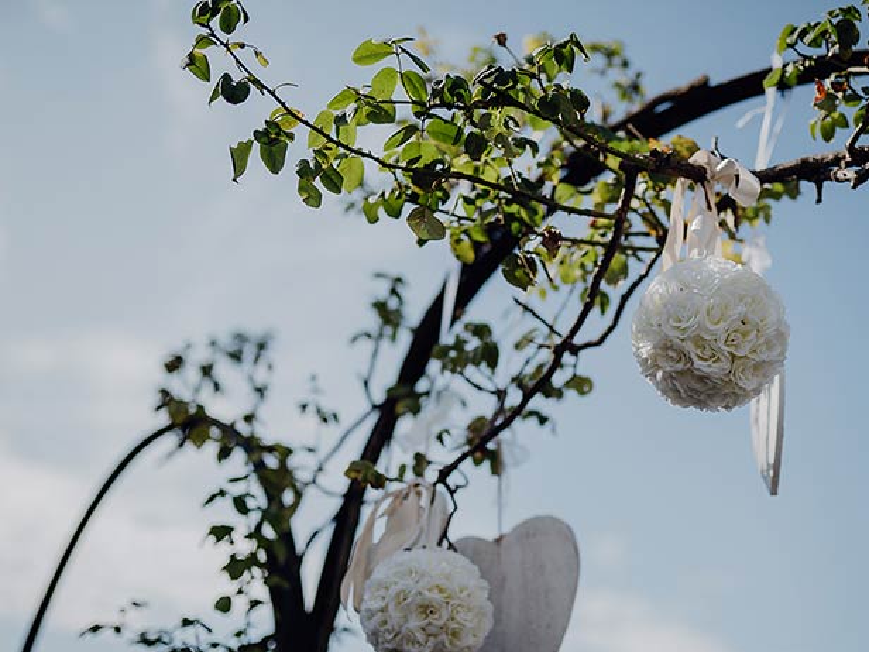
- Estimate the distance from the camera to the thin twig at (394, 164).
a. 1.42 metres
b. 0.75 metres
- a
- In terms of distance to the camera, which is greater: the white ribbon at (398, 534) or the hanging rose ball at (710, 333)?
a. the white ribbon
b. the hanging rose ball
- a
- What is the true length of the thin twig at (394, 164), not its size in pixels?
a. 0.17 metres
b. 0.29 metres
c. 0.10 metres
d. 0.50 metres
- d
